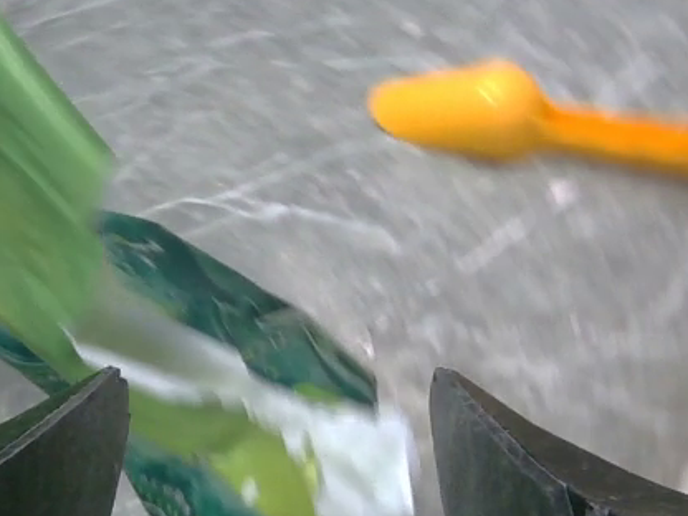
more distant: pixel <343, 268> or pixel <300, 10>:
Pixel <300, 10>.
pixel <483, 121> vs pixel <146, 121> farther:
Pixel <146, 121>.
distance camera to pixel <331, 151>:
46.8 centimeters.
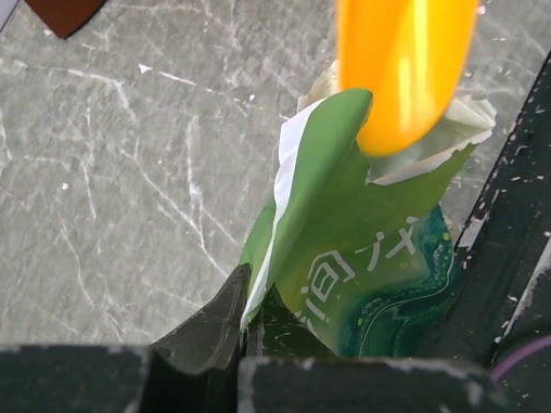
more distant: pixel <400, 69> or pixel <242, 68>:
Pixel <242, 68>.
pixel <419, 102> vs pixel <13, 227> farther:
Pixel <13, 227>.
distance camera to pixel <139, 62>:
54.4 centimeters.
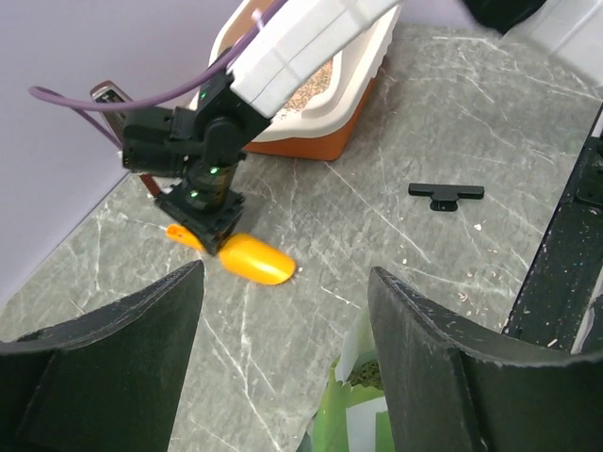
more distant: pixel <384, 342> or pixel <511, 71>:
Pixel <511, 71>.
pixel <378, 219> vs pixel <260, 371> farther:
Pixel <378, 219>.
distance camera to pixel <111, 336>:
7.8 centimeters.
